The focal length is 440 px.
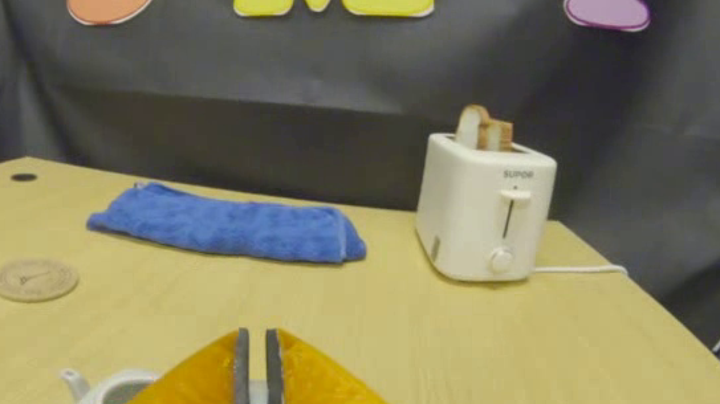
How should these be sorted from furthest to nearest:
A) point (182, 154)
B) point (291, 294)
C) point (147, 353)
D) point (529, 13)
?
point (182, 154)
point (529, 13)
point (291, 294)
point (147, 353)

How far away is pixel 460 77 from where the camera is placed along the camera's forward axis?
0.607 m

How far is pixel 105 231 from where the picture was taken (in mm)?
474

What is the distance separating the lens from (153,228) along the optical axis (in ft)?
1.546

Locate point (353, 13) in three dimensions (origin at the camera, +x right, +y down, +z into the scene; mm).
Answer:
(1, -338, 621)

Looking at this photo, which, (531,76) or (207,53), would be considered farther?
(207,53)

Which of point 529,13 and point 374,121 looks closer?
point 529,13

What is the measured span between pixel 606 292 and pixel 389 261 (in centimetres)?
28.2

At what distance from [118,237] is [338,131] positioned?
384 mm

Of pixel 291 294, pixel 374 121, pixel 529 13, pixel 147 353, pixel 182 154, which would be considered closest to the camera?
pixel 147 353

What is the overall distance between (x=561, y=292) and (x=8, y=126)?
121.0 centimetres

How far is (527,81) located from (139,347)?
2.007 feet

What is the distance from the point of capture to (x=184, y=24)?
2.240ft

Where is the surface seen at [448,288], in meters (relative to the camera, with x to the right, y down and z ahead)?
(0.101, 0.108, 0.457)

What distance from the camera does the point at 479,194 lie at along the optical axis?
1.420ft

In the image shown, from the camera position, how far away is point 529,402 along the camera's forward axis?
0.879ft

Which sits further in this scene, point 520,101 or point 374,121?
point 374,121

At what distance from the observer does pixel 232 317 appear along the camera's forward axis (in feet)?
1.158

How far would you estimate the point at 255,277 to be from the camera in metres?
0.435

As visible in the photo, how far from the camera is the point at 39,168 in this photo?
26.88 inches

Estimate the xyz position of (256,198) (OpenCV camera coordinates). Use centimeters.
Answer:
(-17.7, -0.6, 71.7)

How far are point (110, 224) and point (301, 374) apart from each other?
0.455 metres

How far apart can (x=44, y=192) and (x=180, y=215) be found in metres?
0.288
